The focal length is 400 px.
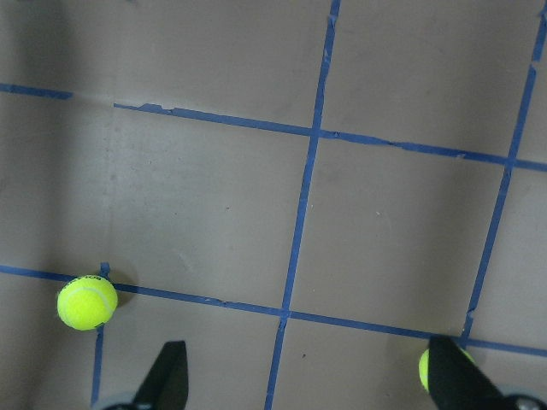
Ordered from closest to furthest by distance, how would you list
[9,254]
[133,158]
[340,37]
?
[340,37]
[133,158]
[9,254]

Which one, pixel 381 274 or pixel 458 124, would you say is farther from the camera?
pixel 381 274

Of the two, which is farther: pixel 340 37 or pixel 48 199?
pixel 48 199

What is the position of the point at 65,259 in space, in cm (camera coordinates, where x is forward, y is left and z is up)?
(52.4, 28.4, -7.6)

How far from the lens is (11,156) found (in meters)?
0.50

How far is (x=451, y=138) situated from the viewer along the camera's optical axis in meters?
0.47

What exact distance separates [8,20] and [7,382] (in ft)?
1.61

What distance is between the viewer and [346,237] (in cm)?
50.0

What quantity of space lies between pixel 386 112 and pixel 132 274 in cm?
38.5

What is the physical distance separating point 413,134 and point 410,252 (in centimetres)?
14.7

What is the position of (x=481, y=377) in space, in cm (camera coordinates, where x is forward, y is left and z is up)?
(11.6, -6.0, -5.2)

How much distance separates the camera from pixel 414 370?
0.53m

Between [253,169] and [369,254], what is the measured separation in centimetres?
18.3

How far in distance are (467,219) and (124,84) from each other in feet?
1.48

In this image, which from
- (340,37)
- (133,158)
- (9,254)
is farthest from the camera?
(9,254)

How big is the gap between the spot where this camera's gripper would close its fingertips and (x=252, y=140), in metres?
0.35

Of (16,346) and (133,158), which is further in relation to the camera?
(16,346)

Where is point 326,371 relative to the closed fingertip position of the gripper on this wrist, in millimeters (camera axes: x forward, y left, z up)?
(374, -53, -169)

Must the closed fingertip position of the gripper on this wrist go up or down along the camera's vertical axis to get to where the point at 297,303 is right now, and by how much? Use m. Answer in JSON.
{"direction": "down", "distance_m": 0.073}

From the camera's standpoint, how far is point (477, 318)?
1.674 feet

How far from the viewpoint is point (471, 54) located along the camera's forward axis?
0.45 meters

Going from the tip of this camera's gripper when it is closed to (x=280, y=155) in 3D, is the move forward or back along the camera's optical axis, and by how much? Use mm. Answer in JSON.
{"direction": "forward", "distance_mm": 326}

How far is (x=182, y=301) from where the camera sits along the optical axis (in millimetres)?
526

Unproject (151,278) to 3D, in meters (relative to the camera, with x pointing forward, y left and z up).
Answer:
(0.523, 0.168, -0.101)

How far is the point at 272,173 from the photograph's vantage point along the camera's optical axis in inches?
19.30

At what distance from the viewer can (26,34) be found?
0.47 meters

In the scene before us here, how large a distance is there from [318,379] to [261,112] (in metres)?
0.36
